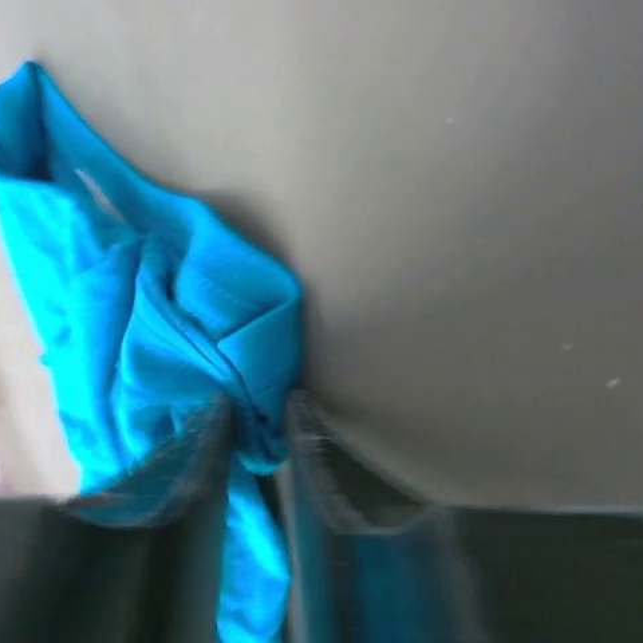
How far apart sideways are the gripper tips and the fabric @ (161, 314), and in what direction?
Roughly 2.7 cm left.
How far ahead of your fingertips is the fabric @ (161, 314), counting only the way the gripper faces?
Still 1.5 cm.
